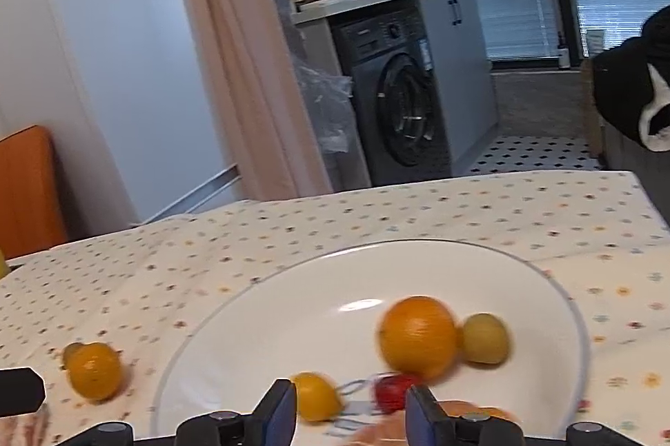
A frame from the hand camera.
Query: Sliding the camera sideways to centre the yellow-green fruit at (x=485, y=339), which way should it move, right or left?
Result: Right
Query: In a horizontally flipped, selfie-style version of this photo, is the yellow-green fruit at (x=485, y=339) on the right or left?
Result: Left
